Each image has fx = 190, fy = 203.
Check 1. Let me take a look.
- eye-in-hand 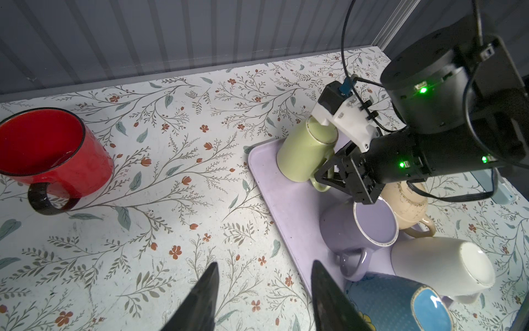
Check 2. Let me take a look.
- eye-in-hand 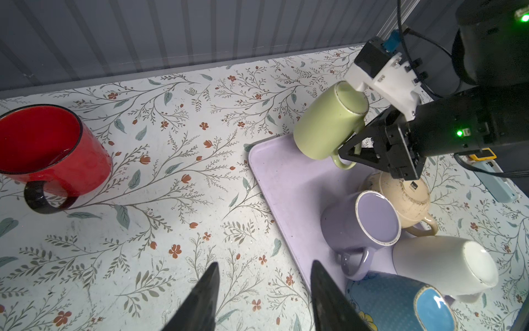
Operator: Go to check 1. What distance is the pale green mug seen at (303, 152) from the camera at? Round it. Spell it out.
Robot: thirty centimetres
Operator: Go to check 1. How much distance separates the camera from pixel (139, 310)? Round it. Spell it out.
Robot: twenty-three centimetres
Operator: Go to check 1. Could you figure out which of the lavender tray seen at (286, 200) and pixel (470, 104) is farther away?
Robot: the lavender tray seen at (286, 200)
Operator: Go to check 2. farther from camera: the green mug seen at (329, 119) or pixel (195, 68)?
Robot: pixel (195, 68)
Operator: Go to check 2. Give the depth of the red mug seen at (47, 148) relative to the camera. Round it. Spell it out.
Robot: twenty-six centimetres
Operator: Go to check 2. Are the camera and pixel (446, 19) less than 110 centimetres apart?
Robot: yes
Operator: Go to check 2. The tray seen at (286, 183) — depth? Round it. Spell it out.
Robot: thirty-five centimetres
